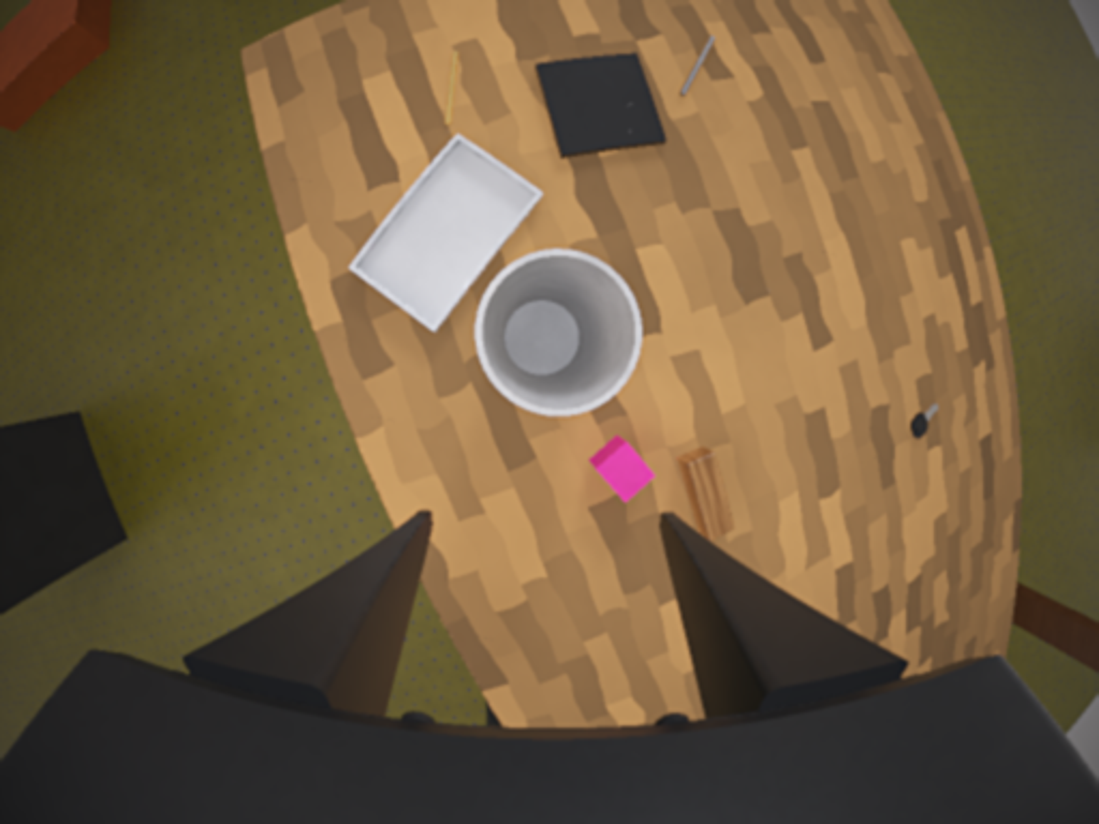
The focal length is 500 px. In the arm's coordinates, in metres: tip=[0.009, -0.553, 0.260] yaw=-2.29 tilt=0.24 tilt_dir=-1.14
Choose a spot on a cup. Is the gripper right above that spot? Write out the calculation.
Cup: at (559, 331)
Going straight down, the gripper lands at: (517, 420)
Offset right in the picture ≈ 0.028 m
Offset up in the picture ≈ 0.062 m
Picture right, in the arm's axes = (cos(yaw), sin(yaw)) = (cos(-2.29), sin(-2.29)) = (-0.659, -0.752)
Picture up, in the arm's axes = (-sin(yaw), cos(yaw)) = (0.752, -0.659)
Move = offset right × picture right + offset up × picture up = 0.028 × (-0.659, -0.752) + 0.062 × (0.752, -0.659) = (0.028, -0.062) m
New position = tip + move = (0.009, -0.553) + (0.028, -0.062) = (0.037, -0.615) m
Length of the move = √(0.028² + (-0.062)²) = 0.068 m
Lined up (within 0.02 m)? 0.068 ≥ 0.02, so no
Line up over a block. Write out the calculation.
Block: at (621, 468)
Going straight down, the gripper lands at: (517, 420)
Offset right in the picture ≈ 0.068 m
Offset up in the picture ≈ -0.029 m
Picture right, in the arm's axes = (cos(yaw), sin(yaw)) = (cos(-2.29), sin(-2.29)) = (-0.659, -0.752)
Picture up, in the arm's axes = (-sin(yaw), cos(yaw)) = (0.752, -0.659)
Move = offset right × picture right + offset up × picture up = 0.068 × (-0.659, -0.752) + (-0.029) × (0.752, -0.659) = (-0.067, -0.032) m
New position = tip + move = (0.009, -0.553) + (-0.067, -0.032) = (-0.058, -0.585) m
Length of the move = √((-0.067)² + (-0.032)²) = 0.074 m
Lined up before moving (within 0.02 m)? 0.074 ≥ 0.02, so no
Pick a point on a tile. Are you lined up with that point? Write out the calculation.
Tile: at (599, 104)
Going straight down, the gripper lands at: (517, 420)
Offset right in the picture ≈ 0.057 m
Offset up in the picture ≈ 0.235 m
Picture right, in the arm's axes = (cos(yaw), sin(yaw)) = (cos(-2.29), sin(-2.29)) = (-0.659, -0.752)
Picture up, in the arm's axes = (-sin(yaw), cos(yaw)) = (0.752, -0.659)
Move = offset right × picture right + offset up × picture up = 0.057 × (-0.659, -0.752) + 0.235 × (0.752, -0.659) = (0.139, -0.198) m
New position = tip + move = (0.009, -0.553) + (0.139, -0.198) = (0.148, -0.751) m
Length of the move = √(0.139² + (-0.198)²) = 0.242 m
Lined up (within 0.02 m)? 0.242 ≥ 0.02, so no
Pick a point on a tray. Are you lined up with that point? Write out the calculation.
Tray: at (445, 230)
Going straight down, the gripper lands at: (517, 420)
Offset right in the picture ≈ -0.051 m
Offset up in the picture ≈ 0.133 m
Picture right, in the arm's axes = (cos(yaw), sin(yaw)) = (cos(-2.29), sin(-2.29)) = (-0.659, -0.752)
Picture up, in the arm's axes = (-sin(yaw), cos(yaw)) = (0.752, -0.659)
Move = offset right × picture right + offset up × picture up = -0.051 × (-0.659, -0.752) + 0.133 × (0.752, -0.659) = (0.134, -0.049) m
New position = tip + move = (0.009, -0.553) + (0.134, -0.049) = (0.143, -0.602) m
Length of the move = √(0.134² + (-0.049)²) = 0.143 m
Lined up (within 0.02 m)? 0.143 ≥ 0.02, so no
